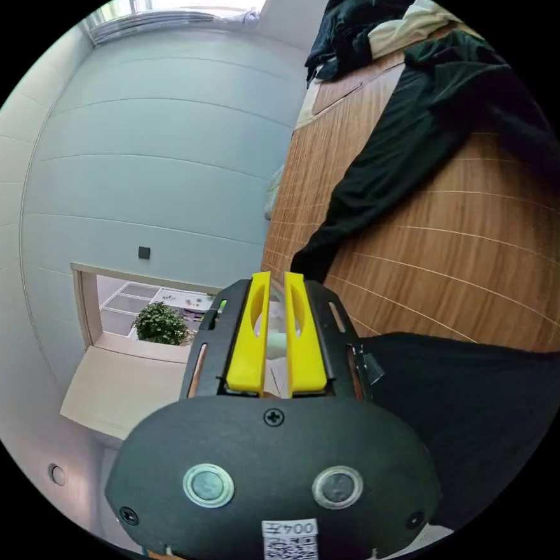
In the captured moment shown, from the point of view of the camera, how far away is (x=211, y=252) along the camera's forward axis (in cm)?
152.5

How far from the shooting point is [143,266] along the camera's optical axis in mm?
1321

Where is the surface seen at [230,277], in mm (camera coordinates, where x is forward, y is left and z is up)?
(1641, 461, 23)

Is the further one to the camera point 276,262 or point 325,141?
point 276,262

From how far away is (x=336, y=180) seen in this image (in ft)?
1.848

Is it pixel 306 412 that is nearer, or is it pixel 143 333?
pixel 306 412

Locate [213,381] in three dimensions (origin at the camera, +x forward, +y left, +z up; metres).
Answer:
(0.060, 0.025, -0.039)

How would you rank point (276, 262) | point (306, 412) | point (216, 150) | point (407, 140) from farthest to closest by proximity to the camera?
point (216, 150), point (276, 262), point (407, 140), point (306, 412)

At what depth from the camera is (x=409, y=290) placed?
31.3cm

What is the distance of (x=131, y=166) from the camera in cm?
106.4

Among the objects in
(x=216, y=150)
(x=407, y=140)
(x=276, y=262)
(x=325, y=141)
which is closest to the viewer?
(x=407, y=140)

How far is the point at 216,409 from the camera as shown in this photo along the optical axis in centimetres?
4.7

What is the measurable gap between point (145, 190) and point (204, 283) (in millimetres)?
1011

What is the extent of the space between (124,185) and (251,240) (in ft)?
4.296

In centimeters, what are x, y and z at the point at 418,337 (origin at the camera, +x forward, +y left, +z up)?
(26.9, -25.9, -10.7)

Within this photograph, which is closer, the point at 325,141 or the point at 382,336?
the point at 382,336

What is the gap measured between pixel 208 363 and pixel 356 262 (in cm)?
46.1

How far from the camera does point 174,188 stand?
4.180 ft

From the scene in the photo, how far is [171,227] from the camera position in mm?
1348

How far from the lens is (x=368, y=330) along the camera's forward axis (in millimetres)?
392

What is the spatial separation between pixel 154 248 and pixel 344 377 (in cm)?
171.3

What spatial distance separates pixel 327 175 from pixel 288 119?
1.465 m

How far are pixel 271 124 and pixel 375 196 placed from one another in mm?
1685
